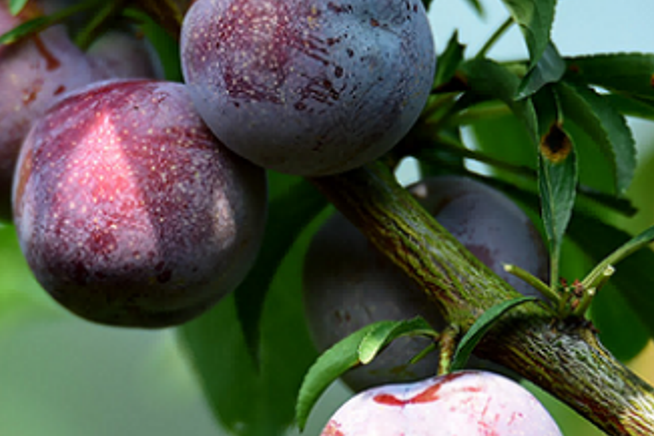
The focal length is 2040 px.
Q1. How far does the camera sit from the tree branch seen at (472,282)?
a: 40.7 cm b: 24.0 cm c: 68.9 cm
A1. a: 40.7 cm

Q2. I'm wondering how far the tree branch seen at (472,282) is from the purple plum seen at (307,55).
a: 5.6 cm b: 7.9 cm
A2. a: 5.6 cm

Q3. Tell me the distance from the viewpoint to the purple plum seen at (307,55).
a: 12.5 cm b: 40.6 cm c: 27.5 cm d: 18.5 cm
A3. b: 40.6 cm

